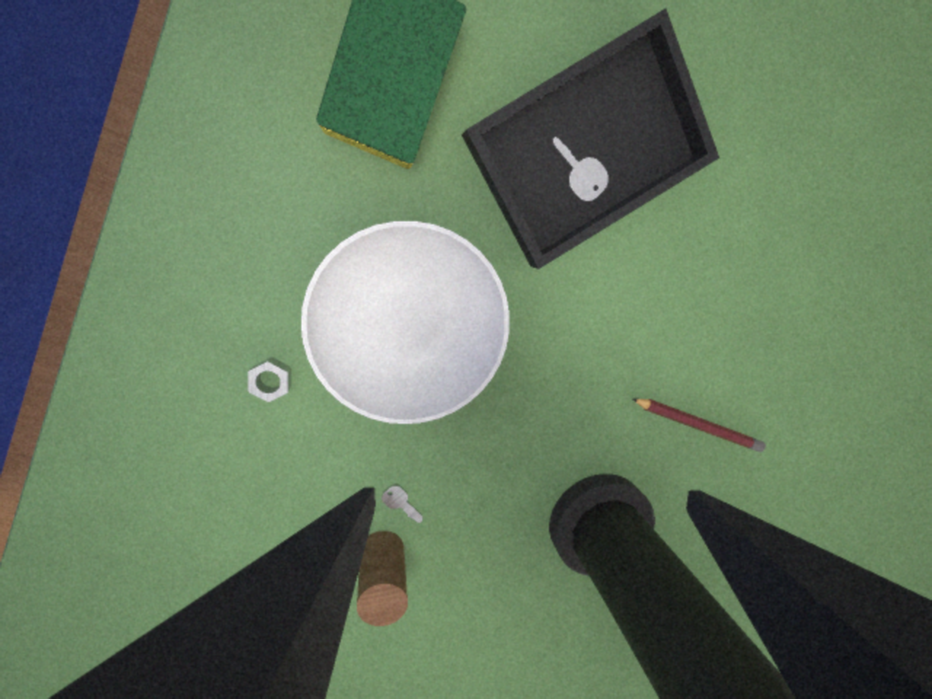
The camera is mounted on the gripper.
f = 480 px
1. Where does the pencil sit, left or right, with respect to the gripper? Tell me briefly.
Should be right.
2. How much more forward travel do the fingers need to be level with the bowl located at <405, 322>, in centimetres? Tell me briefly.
23.7 centimetres from the fingertips.
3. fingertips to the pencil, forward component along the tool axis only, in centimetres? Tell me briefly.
27.6 centimetres or so.
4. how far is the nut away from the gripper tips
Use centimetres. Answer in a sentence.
It's 27.2 centimetres.
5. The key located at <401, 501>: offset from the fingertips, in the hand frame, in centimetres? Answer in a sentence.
The move is 7.0 centimetres left, 15.0 centimetres down and 23.6 centimetres forward.
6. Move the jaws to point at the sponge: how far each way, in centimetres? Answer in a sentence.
The offset is 6.2 centimetres left and 14.8 centimetres up.
